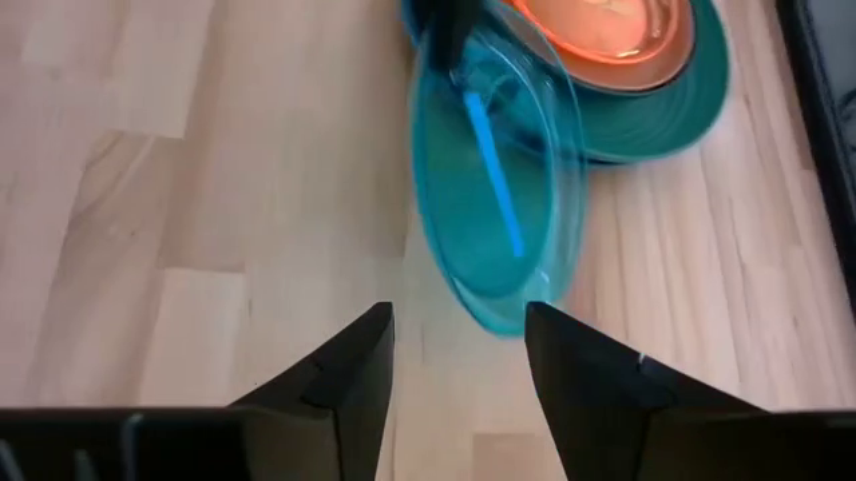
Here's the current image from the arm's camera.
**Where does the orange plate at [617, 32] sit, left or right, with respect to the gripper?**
right

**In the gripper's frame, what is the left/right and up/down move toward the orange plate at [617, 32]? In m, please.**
right 0.137 m, then up 0.091 m

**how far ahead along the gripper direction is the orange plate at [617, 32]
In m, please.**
~0.270 m

